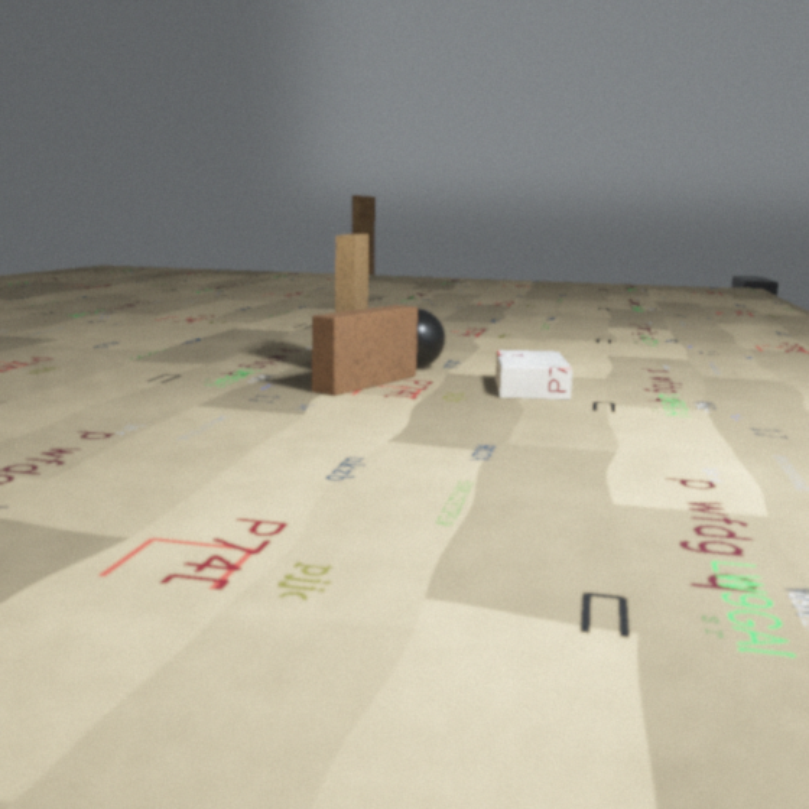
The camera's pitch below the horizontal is 12 deg.
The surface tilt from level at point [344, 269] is 90 deg.
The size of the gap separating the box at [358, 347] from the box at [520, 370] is 0.053 m.
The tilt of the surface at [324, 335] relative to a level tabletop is 90 deg.
